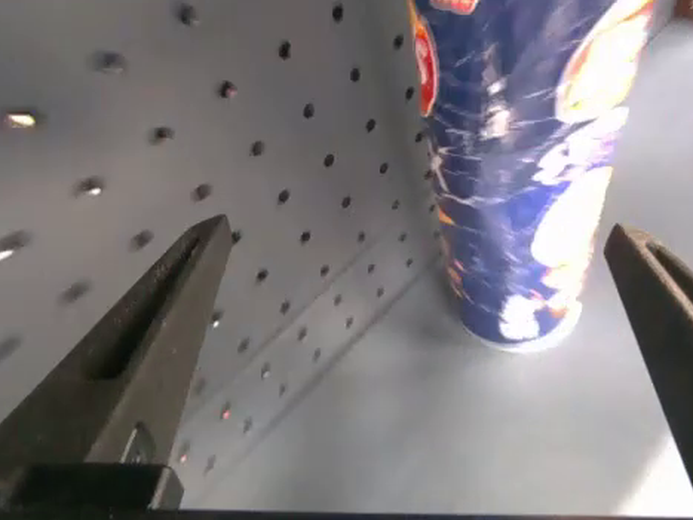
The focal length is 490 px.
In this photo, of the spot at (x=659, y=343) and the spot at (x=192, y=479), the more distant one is the spot at (x=192, y=479).
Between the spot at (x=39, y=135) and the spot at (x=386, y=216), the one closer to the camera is the spot at (x=39, y=135).
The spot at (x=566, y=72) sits 13 centimetres from the camera.
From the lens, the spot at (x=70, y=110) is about 13 centimetres away.
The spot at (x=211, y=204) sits 17 centimetres from the camera.
